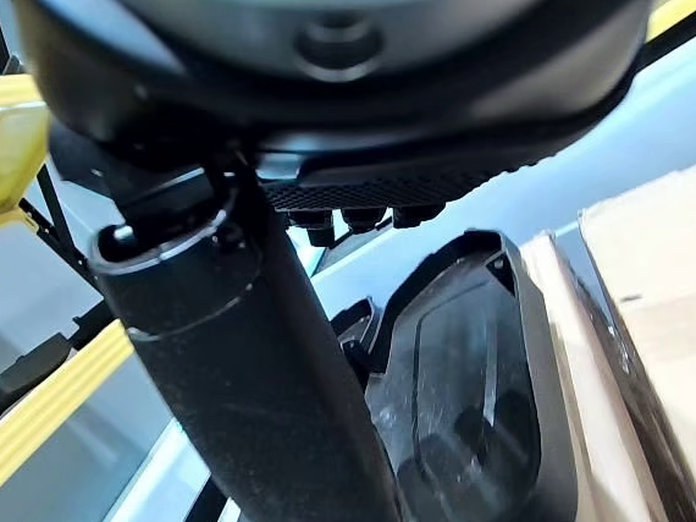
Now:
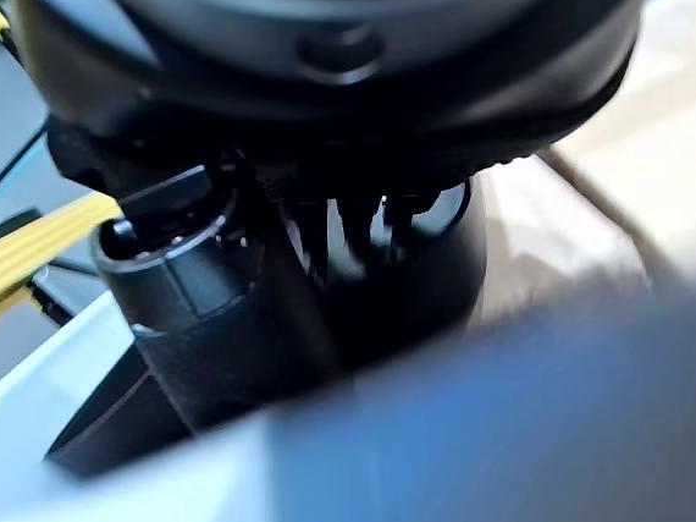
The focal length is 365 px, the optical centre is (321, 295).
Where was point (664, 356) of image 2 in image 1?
out of view
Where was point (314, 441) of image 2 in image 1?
out of view
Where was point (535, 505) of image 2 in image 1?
out of view
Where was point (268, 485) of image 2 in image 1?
out of view
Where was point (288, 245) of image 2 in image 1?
on the gripper
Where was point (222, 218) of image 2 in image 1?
moved
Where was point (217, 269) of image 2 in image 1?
moved
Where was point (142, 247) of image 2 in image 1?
on the gripper
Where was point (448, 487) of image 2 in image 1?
out of view
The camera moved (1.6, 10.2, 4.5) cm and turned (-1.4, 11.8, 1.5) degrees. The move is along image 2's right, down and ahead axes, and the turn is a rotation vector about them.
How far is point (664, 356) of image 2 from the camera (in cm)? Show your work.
Match in image 1: out of view, so can't triangulate
Depth ≈ 9.0 cm
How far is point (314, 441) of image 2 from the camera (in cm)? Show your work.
Match in image 1: out of view, so can't triangulate
Depth ≈ 8.3 cm
